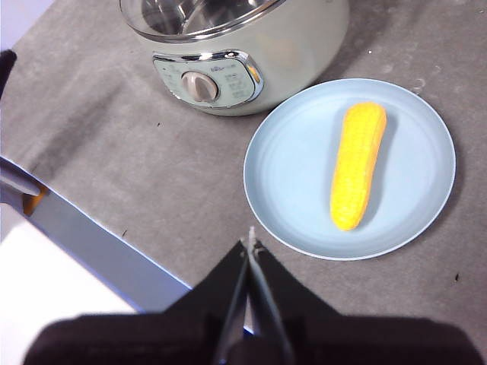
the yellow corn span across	3 centimetres
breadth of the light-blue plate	20 centimetres
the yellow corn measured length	13 centimetres
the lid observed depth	41 centimetres
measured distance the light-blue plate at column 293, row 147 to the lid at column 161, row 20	22 centimetres
